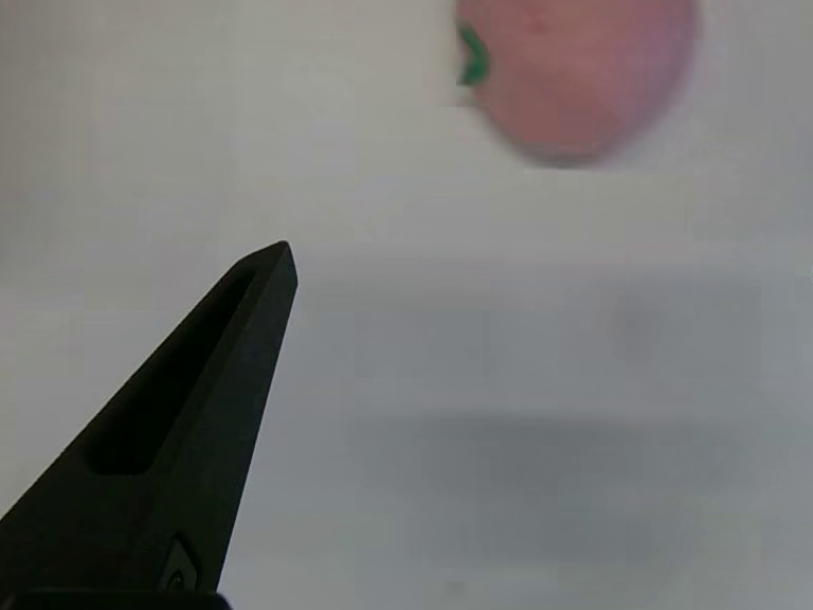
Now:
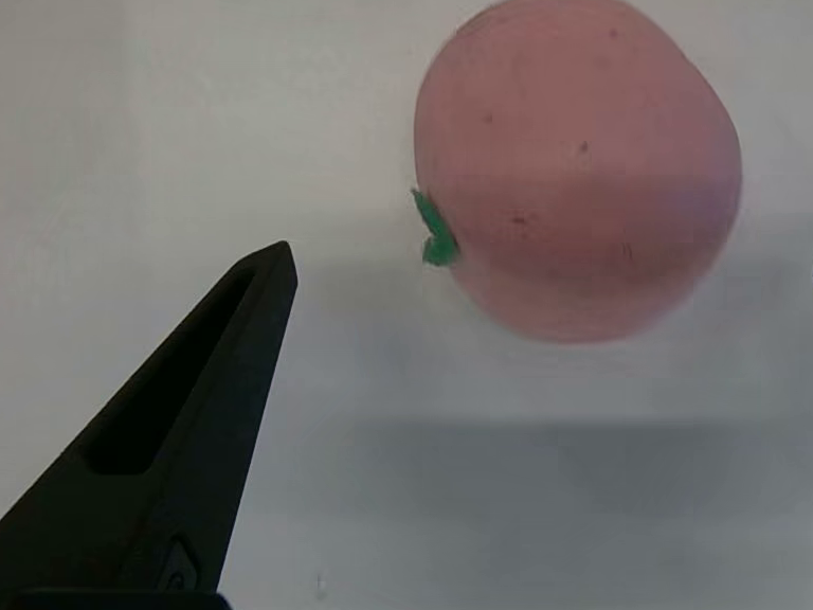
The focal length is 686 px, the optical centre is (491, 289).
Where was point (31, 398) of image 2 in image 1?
[118, 215]
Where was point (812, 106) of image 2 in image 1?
[744, 17]
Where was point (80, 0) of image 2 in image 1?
out of view
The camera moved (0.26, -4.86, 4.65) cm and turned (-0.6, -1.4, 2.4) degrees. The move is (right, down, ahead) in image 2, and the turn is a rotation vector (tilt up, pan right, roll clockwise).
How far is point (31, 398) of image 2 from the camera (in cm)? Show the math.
Match in image 1: (118, 215)
Lens distortion: small
Corrected for the turn = (118, 215) rotated by (0.6, 1.4, -2.4) degrees = (136, 224)
Parallax in y = 224 - 398 = -174 px
Pixels from centre = 224 - 289 = -65 px
Depth = (focal length * move down - pixels from centre * move ahead) / parallax = (686 * (-4.86) - (-65) * 4.65) / (-174) = (-3333.96 - (-302.25)) / (-174) = -3031.71 / (-174) = 17.4 cm
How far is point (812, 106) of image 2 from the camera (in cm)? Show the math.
Match in image 1: (744, 17)
Lens distortion: small
Corrected for the turn = (744, 17) rotated by (0.6, 1.4, -2.4) degrees = (752, -5)
Parallax in y = -5 - 106 = -111 px
Pixels from centre = -5 - 289 = -294 px
Depth = (focal length * move down - pixels from centre * move ahead) / parallax = (686 * (-4.86) - (-294) * 4.65) / (-111) = (-3333.96 - (-1367.1)) / (-111) = -1966.86 / (-111) = 17.7 cm
